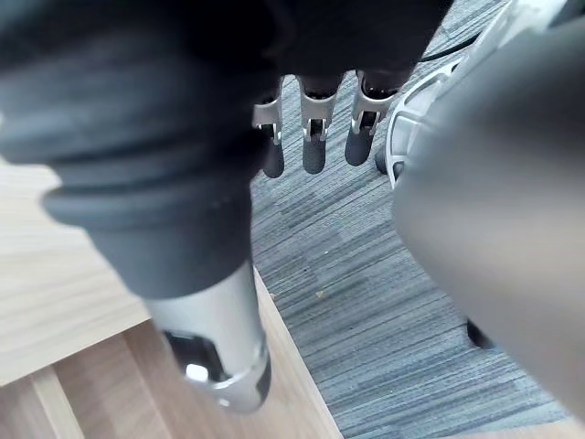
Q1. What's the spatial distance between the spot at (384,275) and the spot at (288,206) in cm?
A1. approximately 24.4cm

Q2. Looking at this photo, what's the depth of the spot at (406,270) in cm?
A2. approximately 54.1cm

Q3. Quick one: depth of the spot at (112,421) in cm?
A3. approximately 53.2cm

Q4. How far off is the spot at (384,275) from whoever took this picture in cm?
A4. approximately 55.3cm

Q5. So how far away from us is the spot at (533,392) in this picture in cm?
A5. approximately 49.4cm

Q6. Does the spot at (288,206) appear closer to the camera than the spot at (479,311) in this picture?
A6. no

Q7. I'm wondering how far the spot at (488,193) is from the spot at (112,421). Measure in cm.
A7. approximately 70.5cm

